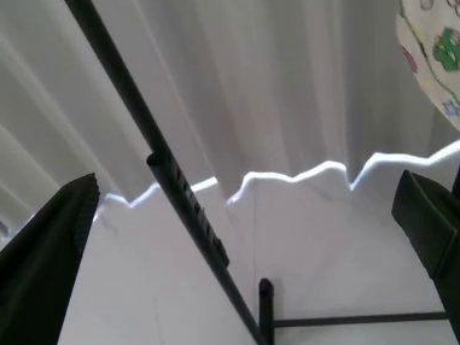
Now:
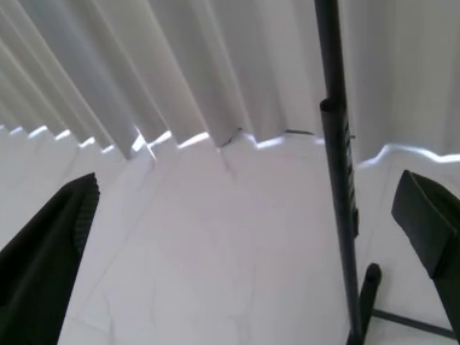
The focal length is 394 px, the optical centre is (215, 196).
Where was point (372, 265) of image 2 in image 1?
[263, 280]
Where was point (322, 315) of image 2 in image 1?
[231, 343]
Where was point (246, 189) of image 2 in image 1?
[130, 243]
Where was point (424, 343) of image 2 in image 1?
[323, 336]
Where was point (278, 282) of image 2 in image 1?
[183, 325]
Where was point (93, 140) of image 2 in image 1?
out of view
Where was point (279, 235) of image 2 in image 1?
[172, 279]
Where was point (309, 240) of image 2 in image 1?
[201, 275]
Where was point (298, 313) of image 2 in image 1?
out of view
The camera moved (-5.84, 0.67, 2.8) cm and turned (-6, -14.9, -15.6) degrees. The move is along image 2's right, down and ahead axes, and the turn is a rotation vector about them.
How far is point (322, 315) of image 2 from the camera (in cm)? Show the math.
In image 1: (231, 343)
Lens distortion: small
With the camera's turn undone = (231, 343) rotated by (6, 14.9, 15.6) degrees = (298, 315)
Shift in x = 298 − 322 = -24 px
Pixels from centre = 298 − 215 = 83 px
Depth = (focal length × move right − pixels from centre × move ahead) / shift = (394 × (-5.84) − 83 × 2.8) / (-24) = (-2300.96 − 232.4) / (-24) = -2533.36 / (-24) = 105.6 cm
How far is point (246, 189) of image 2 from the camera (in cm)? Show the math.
In image 1: (130, 243)
Lens distortion: small
With the camera's turn undone = (130, 243) rotated by (6, 14.9, 15.6) degrees = (229, 191)
Shift in x = 229 − 246 = -17 px
Pixels from centre = 229 − 215 = 14 px
Depth = (focal length × move right − pixels from centre × move ahead) / shift = (394 × (-5.84) − 14 × 2.8) / (-17) = (-2300.96 − 39.2) / (-17) = -2340.16 / (-17) = 137.7 cm
